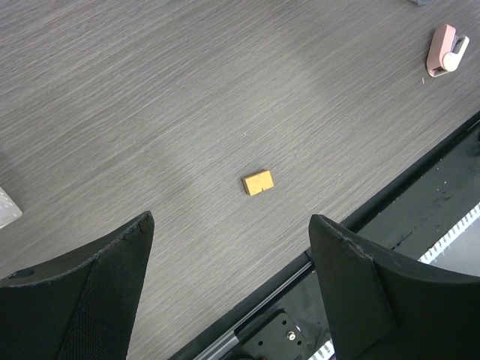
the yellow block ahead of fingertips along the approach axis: 142 millimeters.
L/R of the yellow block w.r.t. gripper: Right.
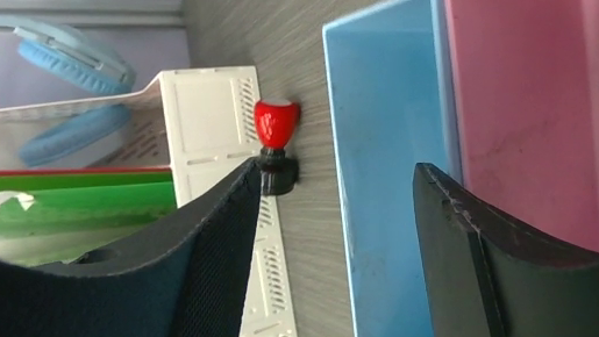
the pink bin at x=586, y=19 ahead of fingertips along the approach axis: 54 millimeters.
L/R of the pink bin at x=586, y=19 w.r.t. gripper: Right.
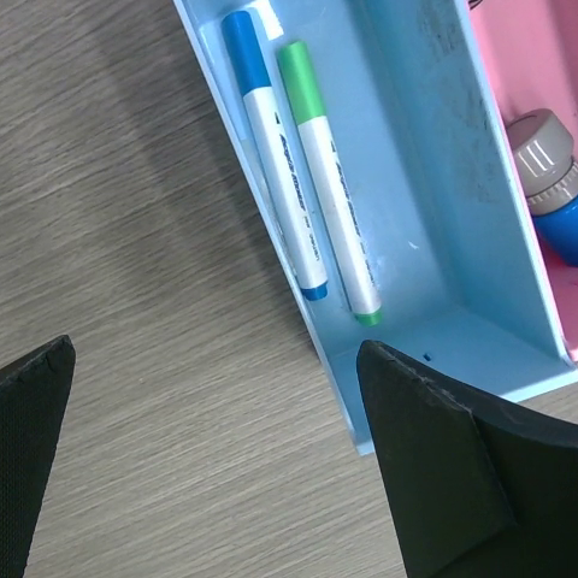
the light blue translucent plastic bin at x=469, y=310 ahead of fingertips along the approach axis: 45 millimeters.
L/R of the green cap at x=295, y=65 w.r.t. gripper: Right.
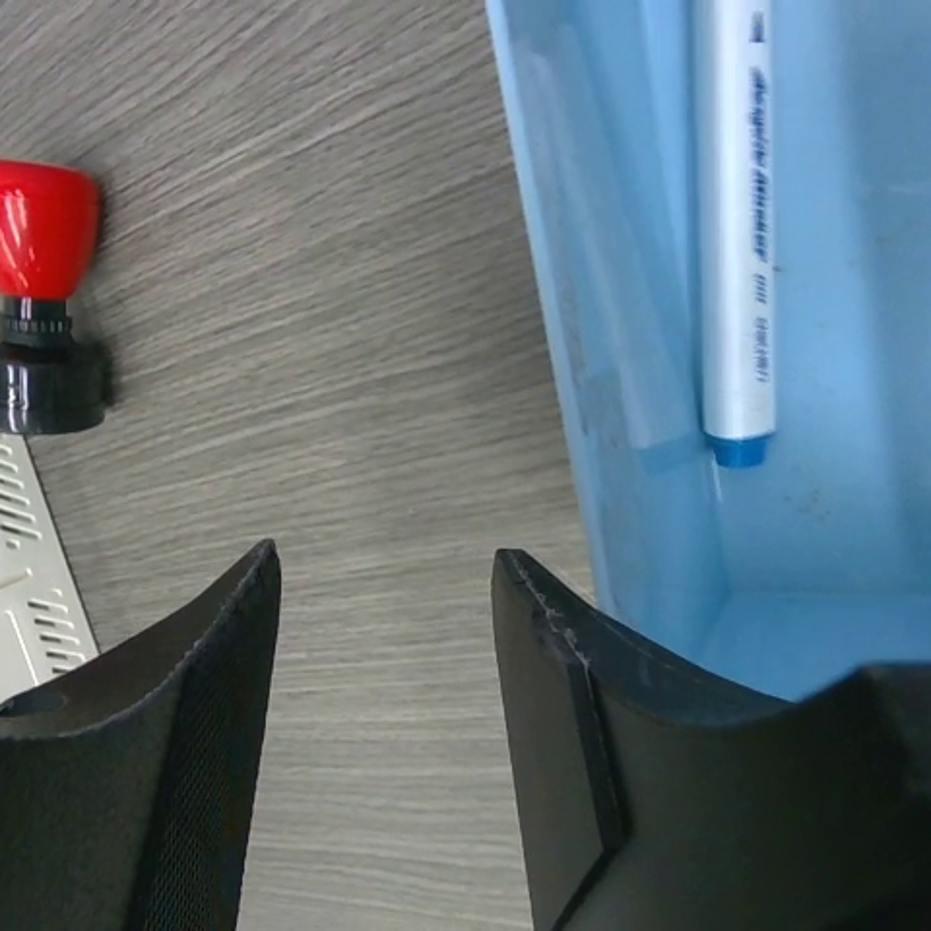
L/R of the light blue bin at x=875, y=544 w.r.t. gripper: Right.
